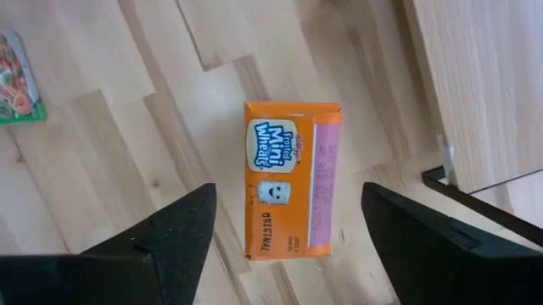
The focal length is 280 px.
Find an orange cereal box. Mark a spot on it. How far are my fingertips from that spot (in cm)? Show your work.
Where the fingertips would meet: pixel (297, 197), depth ≈ 10.9 cm
Orange cereal box: pixel (293, 181), depth ≈ 11.6 cm
Forward = object depth - fingertip depth = 11.6 - 10.9 = 0.7 cm
Right of the fingertips ≈ -0.1 cm
Down from the fingertips ≈ -0.5 cm
Straight-line distance = √(forward² + right² + down²) = √(0.7² + (-0.1)² + (-0.5)²) = 0.9 cm
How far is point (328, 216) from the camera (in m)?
0.122
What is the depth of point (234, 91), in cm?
23.2
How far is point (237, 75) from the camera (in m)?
0.230
